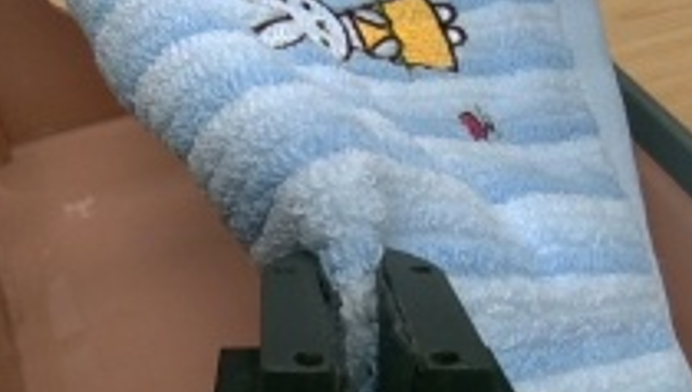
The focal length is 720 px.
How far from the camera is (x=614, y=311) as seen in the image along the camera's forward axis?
144 millimetres

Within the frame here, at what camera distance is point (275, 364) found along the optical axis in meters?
0.077

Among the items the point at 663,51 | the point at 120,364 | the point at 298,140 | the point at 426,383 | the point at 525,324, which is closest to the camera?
the point at 426,383

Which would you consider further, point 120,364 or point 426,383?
point 120,364

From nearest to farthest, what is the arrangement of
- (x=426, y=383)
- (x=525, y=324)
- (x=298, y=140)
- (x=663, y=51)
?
1. (x=426, y=383)
2. (x=298, y=140)
3. (x=525, y=324)
4. (x=663, y=51)

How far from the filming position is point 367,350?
9.7 centimetres

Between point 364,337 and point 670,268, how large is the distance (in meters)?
0.136

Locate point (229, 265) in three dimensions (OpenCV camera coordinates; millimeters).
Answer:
(-43, 26, 259)

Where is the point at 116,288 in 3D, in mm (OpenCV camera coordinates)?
(-82, 33, 246)

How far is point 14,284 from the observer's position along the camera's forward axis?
242 millimetres

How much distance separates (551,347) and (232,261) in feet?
0.491

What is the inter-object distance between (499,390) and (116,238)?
0.211 m

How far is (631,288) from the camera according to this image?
0.486ft

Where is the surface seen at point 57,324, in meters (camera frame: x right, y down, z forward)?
(-0.099, 0.044, 0.233)

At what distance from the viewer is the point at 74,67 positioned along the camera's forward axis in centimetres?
28.3

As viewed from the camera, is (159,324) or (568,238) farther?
(159,324)

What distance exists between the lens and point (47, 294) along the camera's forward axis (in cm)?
24.1

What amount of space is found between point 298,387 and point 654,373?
92 millimetres

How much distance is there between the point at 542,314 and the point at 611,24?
299 mm

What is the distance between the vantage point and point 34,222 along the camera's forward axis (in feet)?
0.861

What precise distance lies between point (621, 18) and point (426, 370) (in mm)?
367

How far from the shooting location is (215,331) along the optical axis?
23.9 cm

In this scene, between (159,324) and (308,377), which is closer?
(308,377)
